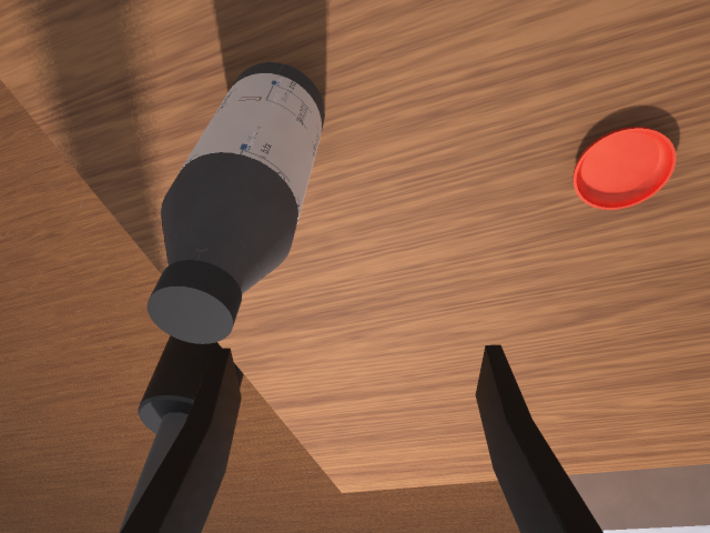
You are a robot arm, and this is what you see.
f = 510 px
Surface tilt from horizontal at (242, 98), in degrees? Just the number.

90

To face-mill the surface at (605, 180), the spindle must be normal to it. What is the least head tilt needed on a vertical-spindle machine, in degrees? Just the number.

0

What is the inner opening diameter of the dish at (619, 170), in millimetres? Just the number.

51

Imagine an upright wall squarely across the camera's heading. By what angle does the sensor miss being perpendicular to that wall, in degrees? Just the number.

43

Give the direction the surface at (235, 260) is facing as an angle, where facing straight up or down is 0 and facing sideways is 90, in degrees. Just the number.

65

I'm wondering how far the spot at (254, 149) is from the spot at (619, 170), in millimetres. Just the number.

216

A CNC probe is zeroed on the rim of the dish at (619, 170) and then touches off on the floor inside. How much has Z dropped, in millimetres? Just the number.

7

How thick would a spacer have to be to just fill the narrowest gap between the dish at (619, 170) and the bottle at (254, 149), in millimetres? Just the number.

147

